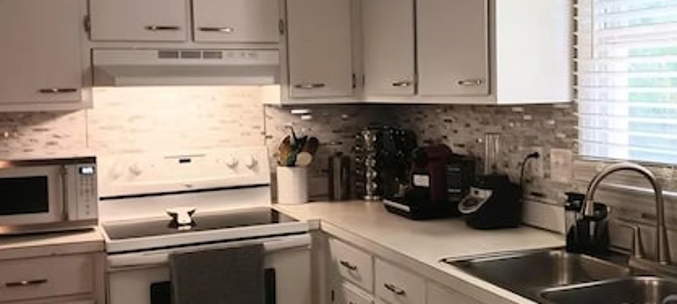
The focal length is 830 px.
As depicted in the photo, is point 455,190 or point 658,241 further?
point 455,190

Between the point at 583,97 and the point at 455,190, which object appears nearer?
the point at 583,97

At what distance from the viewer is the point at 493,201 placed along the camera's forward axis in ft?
9.40

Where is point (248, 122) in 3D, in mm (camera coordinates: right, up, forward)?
(-393, 132, 3674)

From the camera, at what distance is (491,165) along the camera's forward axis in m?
3.21

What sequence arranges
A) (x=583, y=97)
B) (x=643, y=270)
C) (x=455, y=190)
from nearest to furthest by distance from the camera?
1. (x=643, y=270)
2. (x=583, y=97)
3. (x=455, y=190)

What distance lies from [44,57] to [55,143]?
1.42 ft

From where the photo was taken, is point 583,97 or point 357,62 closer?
point 583,97

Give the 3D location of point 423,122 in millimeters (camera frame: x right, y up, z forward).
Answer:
(384, 135, 3733)

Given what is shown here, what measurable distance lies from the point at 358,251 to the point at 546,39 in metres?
0.95

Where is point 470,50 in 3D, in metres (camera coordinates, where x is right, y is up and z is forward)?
(0.43, 0.33, 2.68)

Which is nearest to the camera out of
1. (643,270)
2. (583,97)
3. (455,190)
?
(643,270)

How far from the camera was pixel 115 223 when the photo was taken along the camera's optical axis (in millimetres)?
3299

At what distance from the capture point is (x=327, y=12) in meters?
3.47

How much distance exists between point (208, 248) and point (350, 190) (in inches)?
37.3

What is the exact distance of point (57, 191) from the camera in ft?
10.00

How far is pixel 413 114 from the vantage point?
3.82 m

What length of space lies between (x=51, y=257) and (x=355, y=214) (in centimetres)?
113

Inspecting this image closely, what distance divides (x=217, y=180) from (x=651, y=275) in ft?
6.30

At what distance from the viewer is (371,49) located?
3.44m

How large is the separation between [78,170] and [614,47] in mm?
1914

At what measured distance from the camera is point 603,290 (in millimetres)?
2176

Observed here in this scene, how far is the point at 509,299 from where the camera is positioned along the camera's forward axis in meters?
1.96
